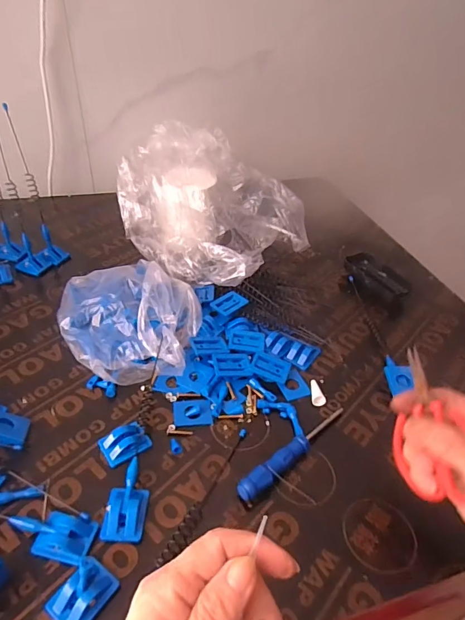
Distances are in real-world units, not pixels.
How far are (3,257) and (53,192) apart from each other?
0.239 meters

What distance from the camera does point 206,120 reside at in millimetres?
927

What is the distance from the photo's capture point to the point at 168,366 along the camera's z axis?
49.6cm

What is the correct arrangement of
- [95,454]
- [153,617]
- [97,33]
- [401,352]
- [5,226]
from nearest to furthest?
[153,617] → [95,454] → [401,352] → [5,226] → [97,33]

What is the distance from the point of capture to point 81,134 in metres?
0.827

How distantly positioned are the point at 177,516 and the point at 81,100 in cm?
75.2

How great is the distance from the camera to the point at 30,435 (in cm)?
42.3

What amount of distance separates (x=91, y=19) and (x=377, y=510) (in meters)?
0.853

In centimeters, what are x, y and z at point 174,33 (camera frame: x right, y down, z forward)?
(-10.9, -52.4, 79.8)

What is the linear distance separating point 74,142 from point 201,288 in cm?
45.4

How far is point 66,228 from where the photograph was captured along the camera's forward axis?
2.487 feet

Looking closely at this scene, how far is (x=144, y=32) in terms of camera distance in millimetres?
777

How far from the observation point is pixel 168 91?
33.78 inches

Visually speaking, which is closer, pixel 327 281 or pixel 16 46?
pixel 327 281

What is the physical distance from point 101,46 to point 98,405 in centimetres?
65.7

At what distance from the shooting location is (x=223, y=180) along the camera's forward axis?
70.1 centimetres

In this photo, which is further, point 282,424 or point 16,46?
point 16,46

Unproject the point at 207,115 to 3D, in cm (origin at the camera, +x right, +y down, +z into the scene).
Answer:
(-5.5, -42.2, 91.4)

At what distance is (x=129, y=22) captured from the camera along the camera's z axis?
2.483ft

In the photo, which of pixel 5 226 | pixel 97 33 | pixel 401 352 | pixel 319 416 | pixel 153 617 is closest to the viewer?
pixel 153 617

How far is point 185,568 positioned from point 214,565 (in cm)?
1.6

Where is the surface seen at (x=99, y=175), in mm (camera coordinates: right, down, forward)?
(-282, -284, 893)

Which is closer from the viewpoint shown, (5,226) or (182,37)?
(5,226)
